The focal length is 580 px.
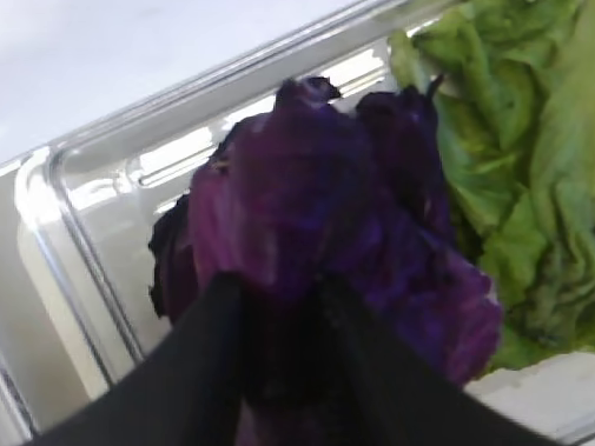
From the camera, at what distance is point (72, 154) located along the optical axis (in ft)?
0.529

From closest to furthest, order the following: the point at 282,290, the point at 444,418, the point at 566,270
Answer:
the point at 444,418 → the point at 282,290 → the point at 566,270

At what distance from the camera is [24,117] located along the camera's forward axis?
0.197m

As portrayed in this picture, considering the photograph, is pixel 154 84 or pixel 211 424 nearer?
pixel 211 424

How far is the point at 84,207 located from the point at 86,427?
0.466 feet

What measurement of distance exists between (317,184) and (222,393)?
0.134ft

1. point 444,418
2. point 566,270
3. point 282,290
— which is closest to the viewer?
point 444,418

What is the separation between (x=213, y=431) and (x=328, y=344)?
0.093 ft

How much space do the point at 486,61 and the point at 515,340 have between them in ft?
0.299

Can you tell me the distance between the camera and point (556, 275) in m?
0.185

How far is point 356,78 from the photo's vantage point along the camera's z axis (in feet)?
0.659

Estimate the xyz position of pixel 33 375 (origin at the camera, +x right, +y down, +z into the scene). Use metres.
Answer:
(-0.092, 0.053, 0.204)

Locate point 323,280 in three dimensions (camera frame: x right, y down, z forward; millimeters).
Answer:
(5, 11, 112)

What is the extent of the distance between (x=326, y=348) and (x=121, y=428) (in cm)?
4.4

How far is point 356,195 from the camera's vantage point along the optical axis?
11.4cm

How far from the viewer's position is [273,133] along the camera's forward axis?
0.109m

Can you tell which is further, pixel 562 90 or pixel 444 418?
pixel 562 90

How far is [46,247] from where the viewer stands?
19.7cm

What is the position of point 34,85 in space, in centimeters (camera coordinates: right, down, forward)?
(-9.2, -4.8, 19.6)

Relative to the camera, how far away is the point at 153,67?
0.198 metres

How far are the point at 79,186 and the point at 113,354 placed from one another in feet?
0.197

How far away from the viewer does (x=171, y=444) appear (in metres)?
0.061

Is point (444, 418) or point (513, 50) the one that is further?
point (513, 50)
